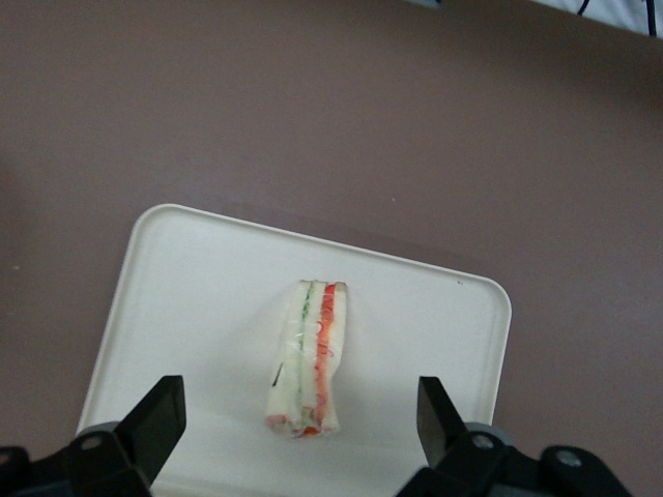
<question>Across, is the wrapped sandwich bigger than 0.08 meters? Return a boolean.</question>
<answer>False</answer>
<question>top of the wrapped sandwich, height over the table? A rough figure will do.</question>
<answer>Roughly 0.05 meters</answer>
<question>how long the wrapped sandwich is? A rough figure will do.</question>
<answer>Roughly 0.14 meters</answer>
